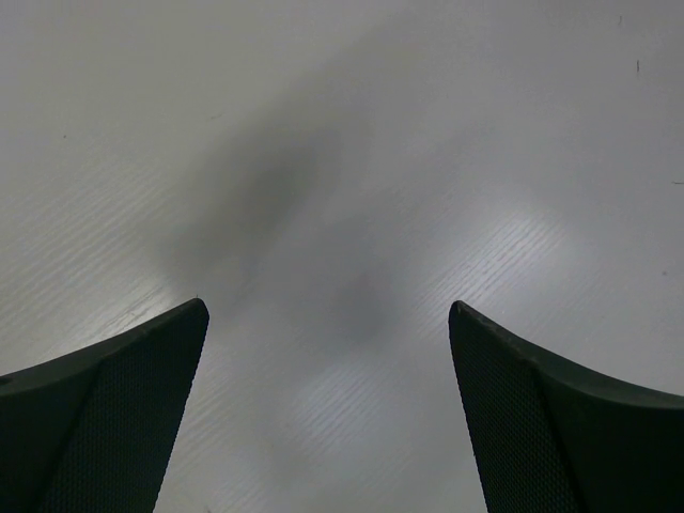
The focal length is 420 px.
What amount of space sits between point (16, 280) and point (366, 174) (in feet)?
0.654

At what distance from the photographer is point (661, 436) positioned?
0.163 feet

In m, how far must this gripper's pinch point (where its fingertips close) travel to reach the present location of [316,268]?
0.106

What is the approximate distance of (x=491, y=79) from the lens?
0.280 meters

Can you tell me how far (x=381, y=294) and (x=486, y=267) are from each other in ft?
0.255

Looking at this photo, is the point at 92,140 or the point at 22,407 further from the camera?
the point at 92,140

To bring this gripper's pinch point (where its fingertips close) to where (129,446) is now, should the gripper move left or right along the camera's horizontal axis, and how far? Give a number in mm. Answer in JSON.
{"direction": "left", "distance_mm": 43}

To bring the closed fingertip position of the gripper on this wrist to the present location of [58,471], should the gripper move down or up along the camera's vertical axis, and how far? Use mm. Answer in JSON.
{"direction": "down", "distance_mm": 21}

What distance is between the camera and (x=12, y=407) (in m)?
0.062

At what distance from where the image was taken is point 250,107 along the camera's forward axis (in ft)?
0.790

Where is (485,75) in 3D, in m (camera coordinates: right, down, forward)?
(0.095, -0.119, 0.278)

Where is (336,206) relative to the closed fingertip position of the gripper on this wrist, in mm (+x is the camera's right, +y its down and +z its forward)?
(2, -46, 107)

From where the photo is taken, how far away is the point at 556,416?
7.4cm

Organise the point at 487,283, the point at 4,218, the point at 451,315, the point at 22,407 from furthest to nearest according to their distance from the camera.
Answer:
the point at 487,283 > the point at 4,218 > the point at 451,315 > the point at 22,407

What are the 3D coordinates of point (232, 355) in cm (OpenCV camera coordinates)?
(-6.5, 5.9, 24.4)

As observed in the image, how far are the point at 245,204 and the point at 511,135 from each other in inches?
7.24

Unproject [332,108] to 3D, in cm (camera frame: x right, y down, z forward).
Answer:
(-0.6, -8.8, 25.3)

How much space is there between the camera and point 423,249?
273 mm

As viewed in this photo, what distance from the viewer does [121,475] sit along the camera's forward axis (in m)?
0.092

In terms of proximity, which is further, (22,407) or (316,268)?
(316,268)

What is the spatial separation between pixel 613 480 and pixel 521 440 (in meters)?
0.028

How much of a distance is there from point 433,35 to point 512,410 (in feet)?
0.816

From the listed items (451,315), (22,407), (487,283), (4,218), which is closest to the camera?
(22,407)

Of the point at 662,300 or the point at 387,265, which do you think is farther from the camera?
the point at 662,300

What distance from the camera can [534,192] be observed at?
0.293 m

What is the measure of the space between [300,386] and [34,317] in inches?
5.87

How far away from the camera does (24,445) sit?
64 mm
